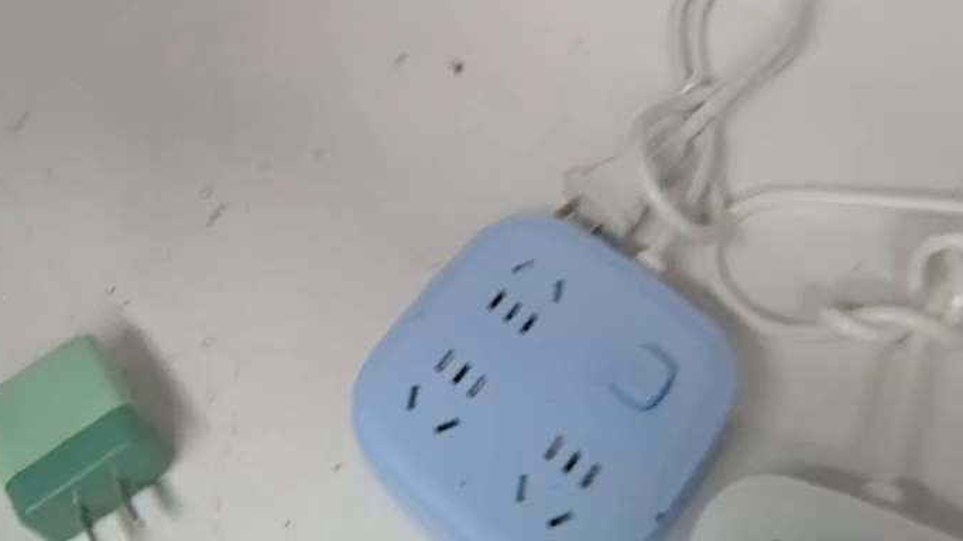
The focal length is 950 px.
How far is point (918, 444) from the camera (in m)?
0.301
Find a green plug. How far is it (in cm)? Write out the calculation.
Location: (75, 451)
Edge pixels: (21, 372), (111, 511)
Size in pixels = √((111 − 21)² + (511 − 372)²) = 166 px
True size ≈ 5.0 cm
Distance from the camera = focal length × true size ÷ size in pixels = 950 × 5.0 ÷ 166 = 28.6 cm
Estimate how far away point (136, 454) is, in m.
0.289
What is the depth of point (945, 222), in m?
0.342
